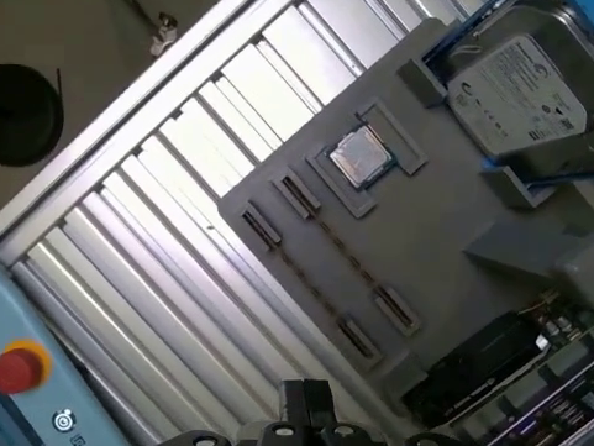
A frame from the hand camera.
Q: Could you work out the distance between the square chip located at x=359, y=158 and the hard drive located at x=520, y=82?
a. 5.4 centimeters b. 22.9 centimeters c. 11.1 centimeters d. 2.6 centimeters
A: c
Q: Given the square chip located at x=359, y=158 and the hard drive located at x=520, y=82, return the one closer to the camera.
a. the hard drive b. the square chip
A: a
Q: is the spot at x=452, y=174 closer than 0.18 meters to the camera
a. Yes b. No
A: b
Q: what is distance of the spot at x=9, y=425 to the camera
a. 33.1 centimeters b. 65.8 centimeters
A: a
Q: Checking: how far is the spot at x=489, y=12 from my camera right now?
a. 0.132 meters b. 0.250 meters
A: b
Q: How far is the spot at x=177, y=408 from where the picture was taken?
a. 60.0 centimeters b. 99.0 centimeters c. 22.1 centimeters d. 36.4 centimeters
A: d
